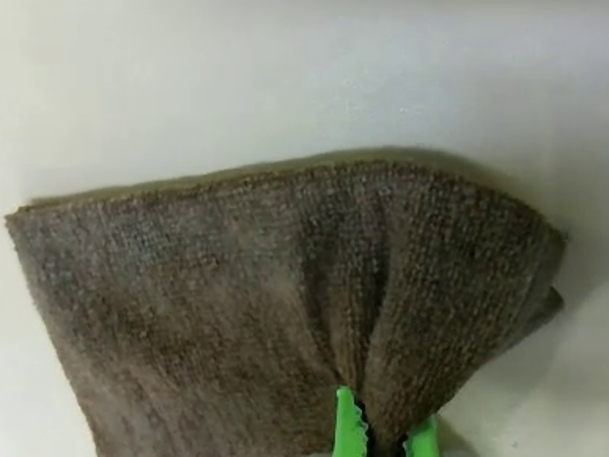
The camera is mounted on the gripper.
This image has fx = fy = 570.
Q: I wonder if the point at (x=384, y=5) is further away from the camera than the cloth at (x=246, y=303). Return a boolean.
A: false
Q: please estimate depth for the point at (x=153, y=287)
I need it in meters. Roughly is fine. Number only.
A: 0.16
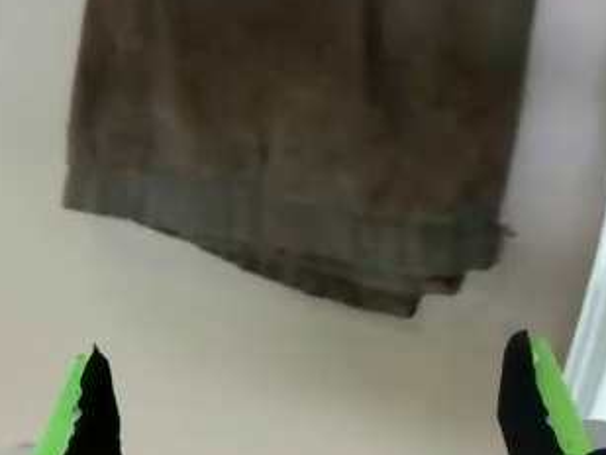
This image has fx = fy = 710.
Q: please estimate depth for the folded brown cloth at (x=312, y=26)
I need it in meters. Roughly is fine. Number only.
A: 0.22
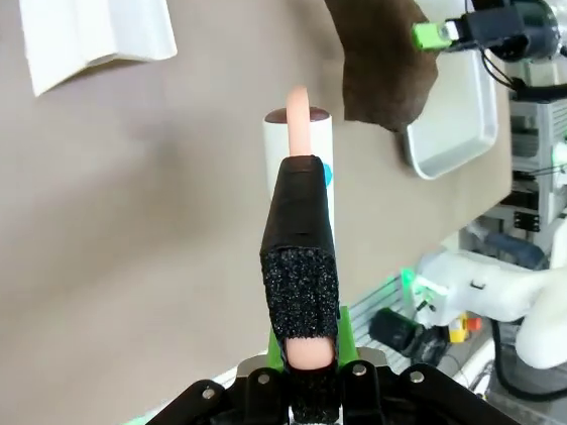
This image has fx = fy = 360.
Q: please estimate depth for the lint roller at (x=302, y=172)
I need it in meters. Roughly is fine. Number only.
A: 0.14
